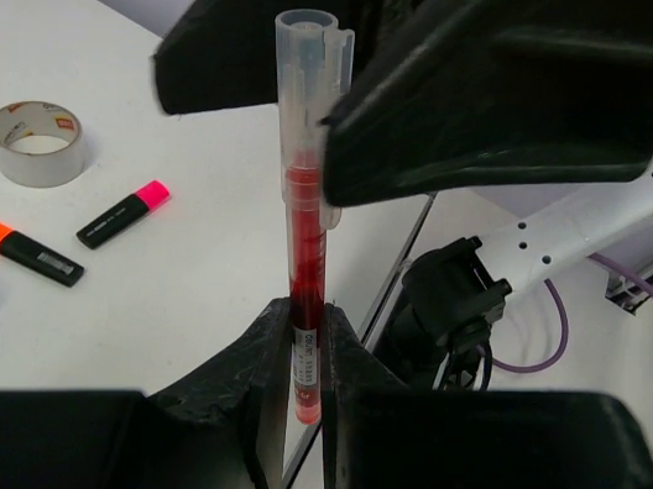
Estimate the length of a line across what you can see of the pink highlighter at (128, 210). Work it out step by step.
Real span ~ 10.4 cm
Edge pixels: (82, 241), (165, 187)
Apparent span = sqrt((165 - 82)**2 + (241 - 187)**2) = 99 px
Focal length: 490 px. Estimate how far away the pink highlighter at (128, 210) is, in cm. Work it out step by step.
Depth = focal length * real span / apparent span = 490 * 10.4 / 99 = 51.5 cm
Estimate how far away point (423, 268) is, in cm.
42.5
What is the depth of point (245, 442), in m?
0.074
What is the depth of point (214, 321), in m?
0.475
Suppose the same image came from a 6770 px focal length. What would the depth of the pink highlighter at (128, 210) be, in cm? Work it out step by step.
Depth = focal length * real span / apparent span = 6770 * 10.4 / 99 = 711.2 cm
